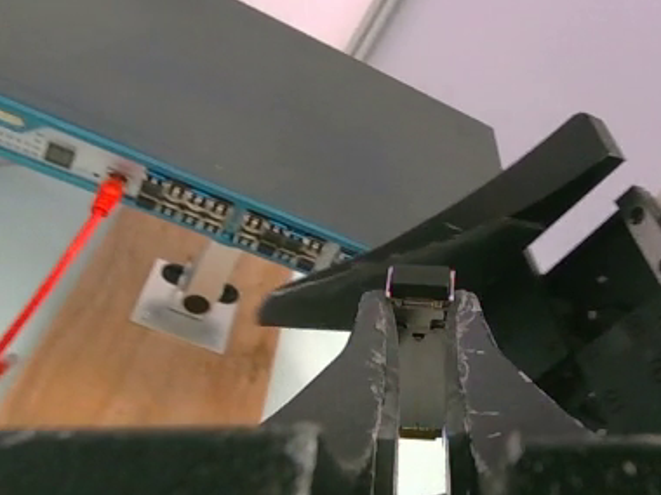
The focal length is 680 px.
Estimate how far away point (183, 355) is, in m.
0.692
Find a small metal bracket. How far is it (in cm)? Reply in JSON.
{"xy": [186, 301], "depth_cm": 67.6}
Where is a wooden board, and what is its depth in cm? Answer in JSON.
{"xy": [101, 370], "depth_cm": 62.9}
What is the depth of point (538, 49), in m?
0.929
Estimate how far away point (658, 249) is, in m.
0.214
